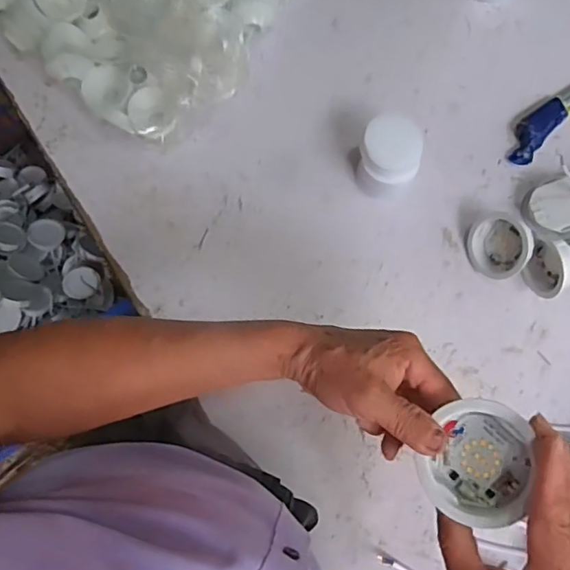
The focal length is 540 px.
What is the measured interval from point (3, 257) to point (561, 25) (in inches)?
41.24

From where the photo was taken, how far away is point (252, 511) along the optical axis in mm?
380

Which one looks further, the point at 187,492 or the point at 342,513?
the point at 342,513

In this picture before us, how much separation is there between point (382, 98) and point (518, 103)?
0.167 metres

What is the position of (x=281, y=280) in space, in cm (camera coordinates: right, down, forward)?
(-0.3, -0.5, 62.5)

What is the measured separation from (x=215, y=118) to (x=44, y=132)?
0.216m

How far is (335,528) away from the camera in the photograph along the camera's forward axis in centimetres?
56.9

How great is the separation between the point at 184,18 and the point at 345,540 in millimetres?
591

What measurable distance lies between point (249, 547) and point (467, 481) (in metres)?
0.140

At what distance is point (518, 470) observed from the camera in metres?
0.328

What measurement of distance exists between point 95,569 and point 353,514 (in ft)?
1.254

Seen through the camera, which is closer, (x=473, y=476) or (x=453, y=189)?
(x=473, y=476)

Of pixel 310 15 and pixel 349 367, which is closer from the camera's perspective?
pixel 349 367

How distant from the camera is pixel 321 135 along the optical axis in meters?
0.658

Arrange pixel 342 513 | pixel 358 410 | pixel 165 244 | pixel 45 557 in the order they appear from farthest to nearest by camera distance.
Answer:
1. pixel 165 244
2. pixel 342 513
3. pixel 358 410
4. pixel 45 557

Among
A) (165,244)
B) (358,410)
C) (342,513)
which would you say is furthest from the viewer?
(165,244)

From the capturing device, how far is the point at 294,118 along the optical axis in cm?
66.0

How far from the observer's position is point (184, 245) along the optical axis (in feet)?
2.081

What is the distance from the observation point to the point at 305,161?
2.138 feet

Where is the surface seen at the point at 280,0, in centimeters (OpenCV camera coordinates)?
(-0.6, -36.0, 68.1)

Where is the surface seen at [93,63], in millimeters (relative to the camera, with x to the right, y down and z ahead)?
(-232, -268, 653)

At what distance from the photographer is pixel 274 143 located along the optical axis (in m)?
0.655

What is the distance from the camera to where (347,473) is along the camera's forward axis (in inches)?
22.94
